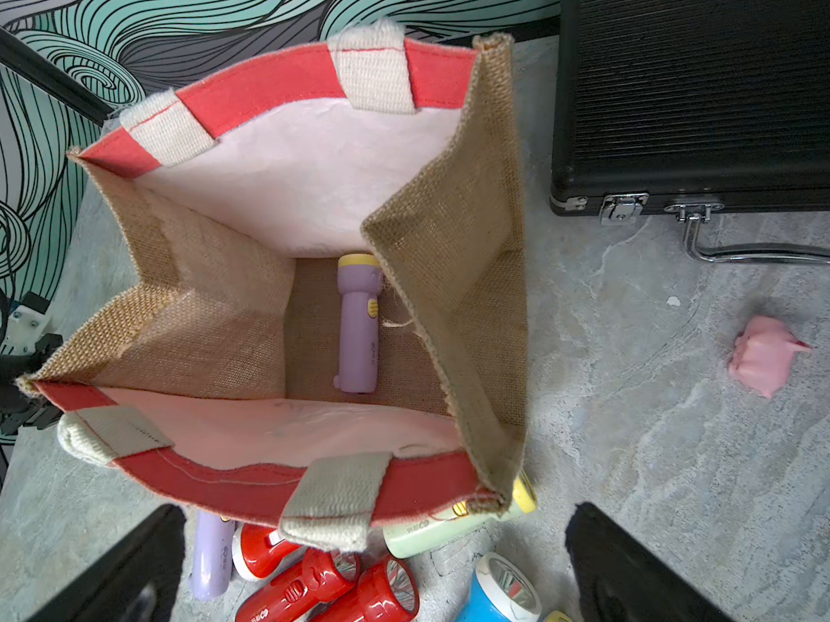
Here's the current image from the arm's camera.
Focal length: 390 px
Measure how far the black case @ (734, 76) is from the gripper's fingertips. In cm, please. Just the number.

36.9

Camera-to-lilac flashlight @ (359, 268) range (cm)? Just the number.

37.6

how much the gripper must go left-right, up-down and front-back for touching the red flashlight @ (313, 581) (cm)? Just the number. Positive means right and up and forward.

(-4.5, -25.1, 13.2)

Does the small pink scrap @ (765, 351) lie left or right of the jaws?

right

what depth is the small pink scrap @ (765, 351) at
In cm, please. Just the number.

25.7

